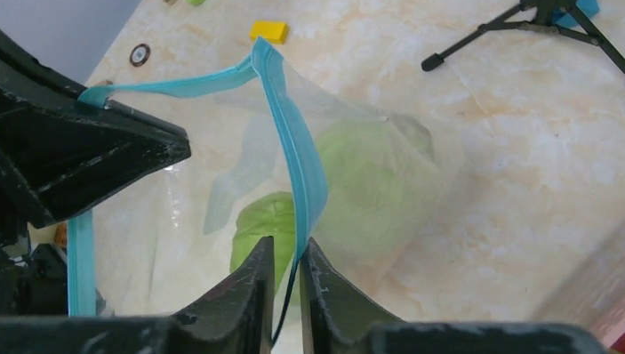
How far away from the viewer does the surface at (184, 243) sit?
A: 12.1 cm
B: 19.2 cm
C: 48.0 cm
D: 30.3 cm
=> C
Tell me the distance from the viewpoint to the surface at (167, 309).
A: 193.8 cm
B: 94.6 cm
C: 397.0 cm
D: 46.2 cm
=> D
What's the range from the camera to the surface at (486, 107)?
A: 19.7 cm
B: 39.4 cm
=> B
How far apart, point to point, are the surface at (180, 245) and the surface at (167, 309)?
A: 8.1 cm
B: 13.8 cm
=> A
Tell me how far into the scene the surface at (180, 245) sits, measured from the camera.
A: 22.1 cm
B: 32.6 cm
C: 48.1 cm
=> C
